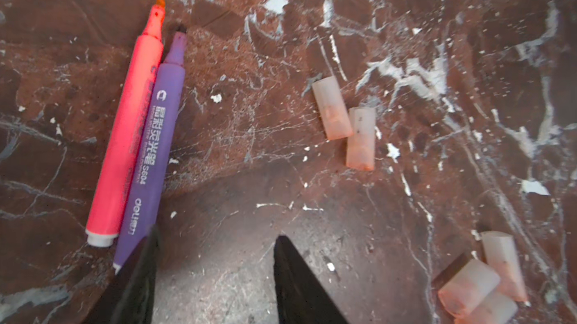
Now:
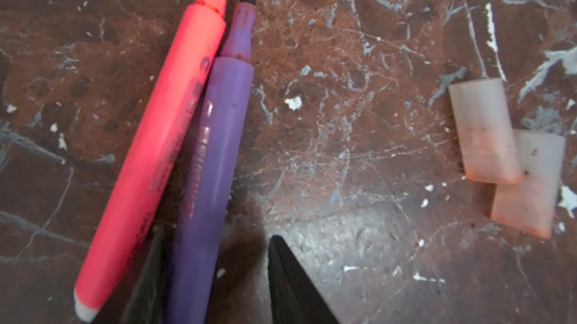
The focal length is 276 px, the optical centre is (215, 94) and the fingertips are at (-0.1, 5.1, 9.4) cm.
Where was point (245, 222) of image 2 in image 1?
[189, 178]
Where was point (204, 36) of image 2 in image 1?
[151, 53]
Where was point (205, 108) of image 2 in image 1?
[157, 99]
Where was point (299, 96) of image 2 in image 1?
[219, 94]
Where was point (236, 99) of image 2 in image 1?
[175, 89]
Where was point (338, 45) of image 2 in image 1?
[242, 61]
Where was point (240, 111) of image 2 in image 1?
[177, 97]
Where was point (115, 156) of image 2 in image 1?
[96, 138]
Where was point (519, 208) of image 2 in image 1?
[357, 154]
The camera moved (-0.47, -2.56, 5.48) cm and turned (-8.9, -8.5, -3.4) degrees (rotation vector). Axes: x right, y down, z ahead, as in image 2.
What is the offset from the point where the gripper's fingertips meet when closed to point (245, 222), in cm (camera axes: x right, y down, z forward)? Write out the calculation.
Match in image 1: (189, 178)
Lens distortion: small
Without the rotation = (189, 178) rotated by (8.9, 8.5, 3.4) degrees = (227, 132)
Disparity in y = 132 − 222 = -90 px
Pixels from centre = 132 − 94 = 38 px
Depth = (focal length × move down − pixels from centre × move ahead) ÷ disparity = (276 × (-2.56) − 38 × 5.48) ÷ (-90) = (-706.56 − 208.24) ÷ (-90) = -914.8 ÷ (-90) = 10.2 cm
Right of the camera ≈ 1.1 cm
Down from the camera ≈ 4.4 cm
From the fingertips = (right, down, depth) − fingertips = (1.1, 4.4, 10.2) − (-0.1, 5.1, 9.4) = (1.2, -0.7, 0.8) cm
Would the fingertips close on that exact spot? maybe
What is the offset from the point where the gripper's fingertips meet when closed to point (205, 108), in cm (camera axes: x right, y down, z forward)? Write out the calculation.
Match in image 1: (157, 99)
Lens distortion: small
Without the rotation = (157, 99) rotated by (8.9, 8.5, 3.4) degrees = (200, 54)
Disparity in y = 54 − 108 = -54 px
Pixels from centre = 54 − 94 = -40 px
Depth = (focal length × move down − pixels from centre × move ahead) ÷ disparity = (276 × (-2.56) − (-40) × 5.48) ÷ (-54) = (-706.56 − (-219.2)) ÷ (-54) = -487.36 ÷ (-54) = 9.0 cm
Right of the camera = (x − centre x) × depth ÷ focal length = (205 − 215) × 9.0 ÷ 276 = -0.3 cm
Down from the camera = (y − centre y) × depth ÷ focal length = (108 − 94) × 9.0 ÷ 276 = 0.5 cm
From the fingertips = (right, down, depth) − fingertips = (-0.3, 0.5, 9.0) − (-0.1, 5.1, 9.4) = (-0.2, -4.6, -0.4) cm
Would the fingertips close on that exact spot? no
